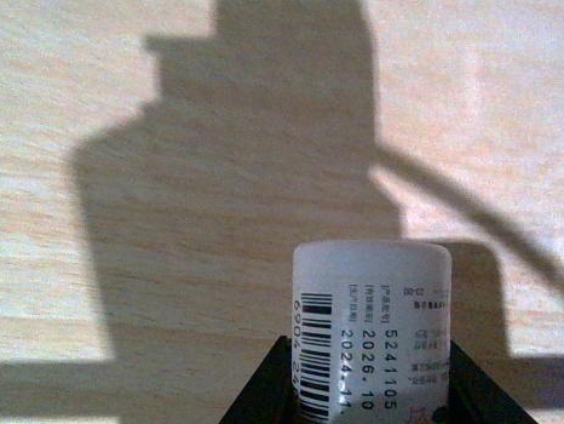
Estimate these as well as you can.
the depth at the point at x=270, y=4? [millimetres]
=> The depth is 133 millimeters.
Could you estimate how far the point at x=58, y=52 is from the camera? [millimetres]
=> Around 138 millimeters.
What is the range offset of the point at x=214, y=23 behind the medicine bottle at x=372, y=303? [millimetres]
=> The gap is 56 millimeters.
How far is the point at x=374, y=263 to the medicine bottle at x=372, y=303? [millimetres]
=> About 7 millimeters, straight-line.
